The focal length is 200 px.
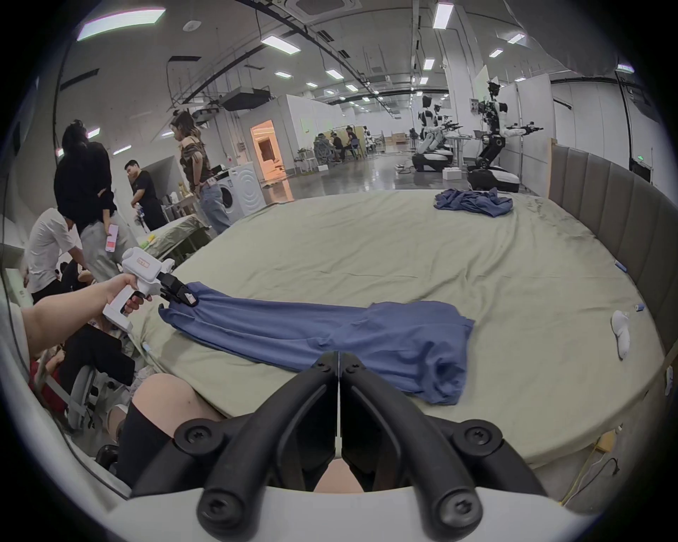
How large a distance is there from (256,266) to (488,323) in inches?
23.91

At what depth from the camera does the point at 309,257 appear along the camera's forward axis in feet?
1.860

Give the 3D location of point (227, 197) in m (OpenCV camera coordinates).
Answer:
(-1.673, -1.124, 2.606)

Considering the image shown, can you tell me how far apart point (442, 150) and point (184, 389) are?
16.625 feet

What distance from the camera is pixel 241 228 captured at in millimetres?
983

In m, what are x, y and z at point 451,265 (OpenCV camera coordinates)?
(0.260, -0.013, 0.416)

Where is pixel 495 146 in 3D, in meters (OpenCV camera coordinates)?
(1.934, -1.540, 1.646)

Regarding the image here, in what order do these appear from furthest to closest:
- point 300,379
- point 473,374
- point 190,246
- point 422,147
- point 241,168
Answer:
point 422,147, point 241,168, point 190,246, point 473,374, point 300,379

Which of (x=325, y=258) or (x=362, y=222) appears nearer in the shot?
(x=325, y=258)

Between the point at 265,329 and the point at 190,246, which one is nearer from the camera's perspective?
the point at 265,329

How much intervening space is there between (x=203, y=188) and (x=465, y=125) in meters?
6.238

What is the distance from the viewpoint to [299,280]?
1.588 feet

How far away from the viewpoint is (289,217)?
0.926 meters

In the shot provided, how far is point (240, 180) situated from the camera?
256.9cm

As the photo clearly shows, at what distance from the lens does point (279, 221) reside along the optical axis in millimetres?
915

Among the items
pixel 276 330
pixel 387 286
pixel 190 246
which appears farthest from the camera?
pixel 190 246

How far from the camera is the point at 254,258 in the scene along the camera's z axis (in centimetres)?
64.2

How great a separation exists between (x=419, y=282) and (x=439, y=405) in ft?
0.819

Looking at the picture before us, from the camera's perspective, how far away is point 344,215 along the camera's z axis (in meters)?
0.798

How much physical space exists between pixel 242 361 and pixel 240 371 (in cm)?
2.2

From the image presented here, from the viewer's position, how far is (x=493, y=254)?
0.414 meters

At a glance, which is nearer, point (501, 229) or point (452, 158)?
point (501, 229)

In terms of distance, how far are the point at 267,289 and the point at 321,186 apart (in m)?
3.966
